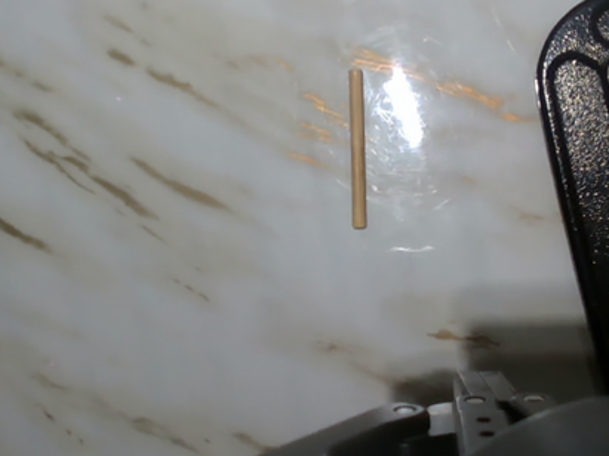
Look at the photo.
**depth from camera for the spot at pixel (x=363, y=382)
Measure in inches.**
Roughly 17.2 inches.

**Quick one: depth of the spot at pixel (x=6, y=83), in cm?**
Somewhere near 47.3 centimeters.

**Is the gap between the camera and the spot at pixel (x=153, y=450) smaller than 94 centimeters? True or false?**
true

